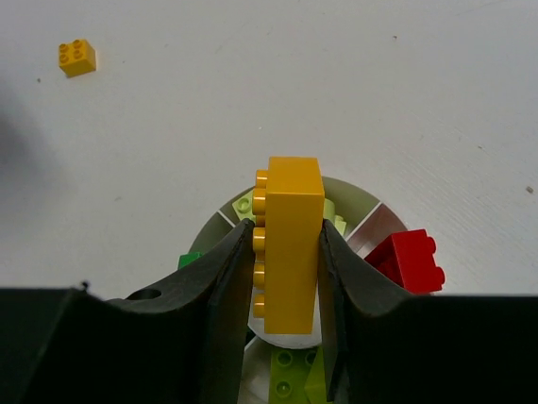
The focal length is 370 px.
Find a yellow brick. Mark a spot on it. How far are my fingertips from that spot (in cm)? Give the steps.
Where the fingertips would meet: at (286, 228), depth ≈ 14.9 cm
Yellow brick: at (76, 55), depth ≈ 40.3 cm
Forward = object depth - fingertip depth = 40.3 - 14.9 = 25.4 cm
Right of the fingertips ≈ -24.2 cm
Down from the fingertips ≈ -16.3 cm
Straight-line distance = √(forward² + right² + down²) = √(25.4² + (-24.2)² + (-16.3)²) = 38.7 cm
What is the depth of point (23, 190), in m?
0.367
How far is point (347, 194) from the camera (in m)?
0.243
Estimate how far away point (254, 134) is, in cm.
36.7
